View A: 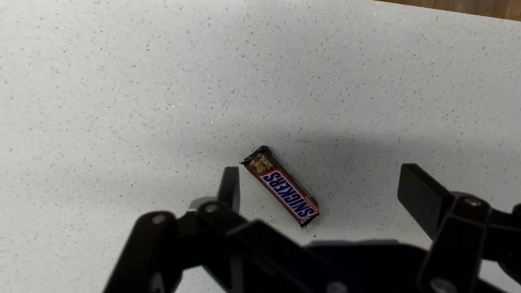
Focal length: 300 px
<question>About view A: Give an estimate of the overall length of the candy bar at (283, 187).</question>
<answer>About 0.110 metres</answer>
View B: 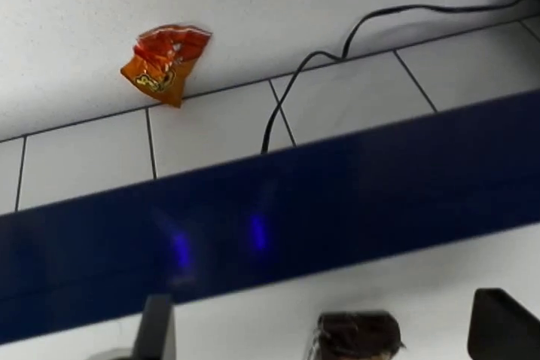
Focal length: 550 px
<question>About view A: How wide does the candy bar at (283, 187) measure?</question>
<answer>About 0.031 metres</answer>
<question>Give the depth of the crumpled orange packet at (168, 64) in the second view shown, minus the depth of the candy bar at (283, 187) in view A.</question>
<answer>0.456 metres</answer>
